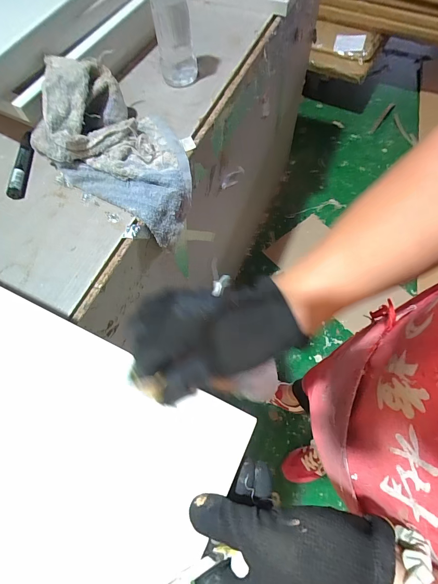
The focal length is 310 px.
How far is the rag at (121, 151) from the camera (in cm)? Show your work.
Edges: (42, 84), (184, 221)
Actual size ≈ 31.9 cm
Apparent size = √((184 − 42)² + (221 − 84)²) = 197 px
Distance = focal length × actual size ÷ apparent size = 310 × 31.9 ÷ 197 = 50.2 cm
